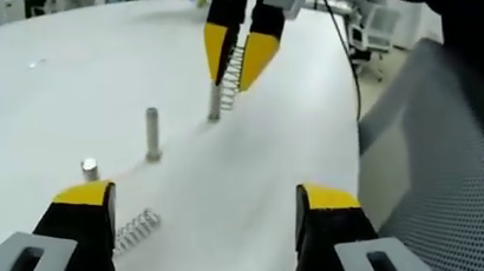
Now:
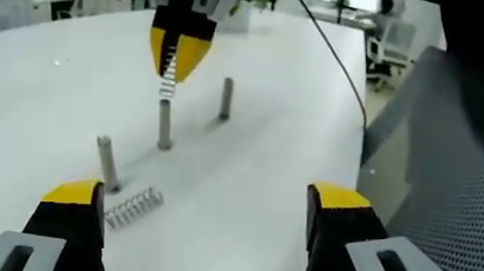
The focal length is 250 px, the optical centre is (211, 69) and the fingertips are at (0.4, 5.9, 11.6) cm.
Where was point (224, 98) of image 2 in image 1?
[214, 96]
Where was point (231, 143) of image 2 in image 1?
[226, 146]
